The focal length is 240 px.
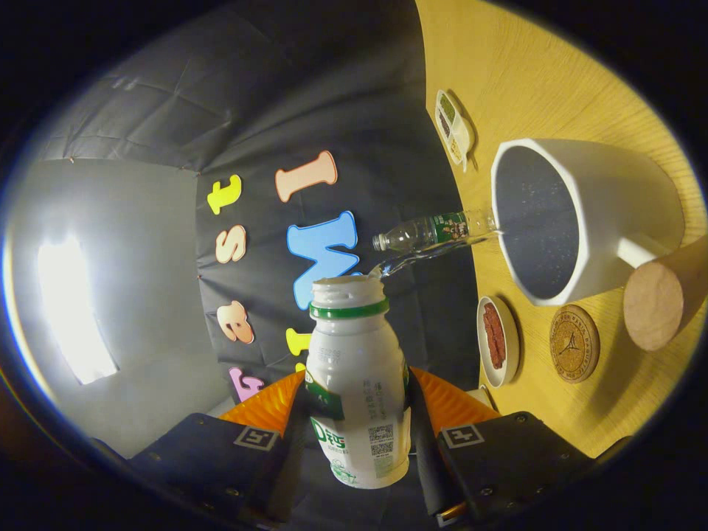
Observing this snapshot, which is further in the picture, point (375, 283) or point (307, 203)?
point (307, 203)

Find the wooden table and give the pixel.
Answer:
[548, 74]

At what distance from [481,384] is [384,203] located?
683 millimetres

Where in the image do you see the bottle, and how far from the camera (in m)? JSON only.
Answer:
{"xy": [361, 383], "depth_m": 0.093}

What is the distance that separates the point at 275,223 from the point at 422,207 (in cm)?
58.0

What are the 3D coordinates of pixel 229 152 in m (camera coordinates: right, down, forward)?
(-0.652, -0.682, 1.012)

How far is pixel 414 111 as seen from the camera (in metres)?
0.721

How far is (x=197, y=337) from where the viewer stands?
1195mm

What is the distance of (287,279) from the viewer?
36.00 inches

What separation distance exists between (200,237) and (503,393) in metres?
1.483

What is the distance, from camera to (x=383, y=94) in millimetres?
738

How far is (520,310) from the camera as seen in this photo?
0.928 ft

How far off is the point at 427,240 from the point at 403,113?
0.731 m

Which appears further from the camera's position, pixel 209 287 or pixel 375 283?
pixel 209 287

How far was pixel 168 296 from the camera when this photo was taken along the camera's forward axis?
3.662 feet

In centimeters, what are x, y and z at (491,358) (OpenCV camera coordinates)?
(24.8, 19.2, 35.6)

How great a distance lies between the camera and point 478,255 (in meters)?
0.481

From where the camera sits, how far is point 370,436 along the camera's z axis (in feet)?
0.295

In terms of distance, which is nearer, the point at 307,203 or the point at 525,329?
the point at 525,329
